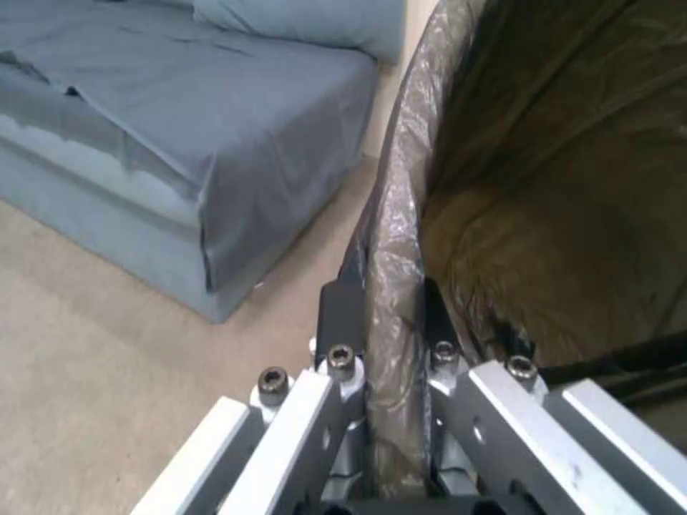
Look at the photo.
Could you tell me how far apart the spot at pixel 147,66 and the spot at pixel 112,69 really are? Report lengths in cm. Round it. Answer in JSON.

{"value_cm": 6}

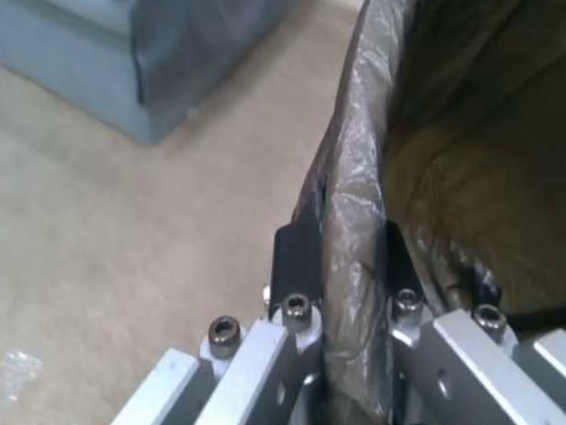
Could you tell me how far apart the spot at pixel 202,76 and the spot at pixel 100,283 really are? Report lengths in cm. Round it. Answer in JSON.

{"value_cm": 34}

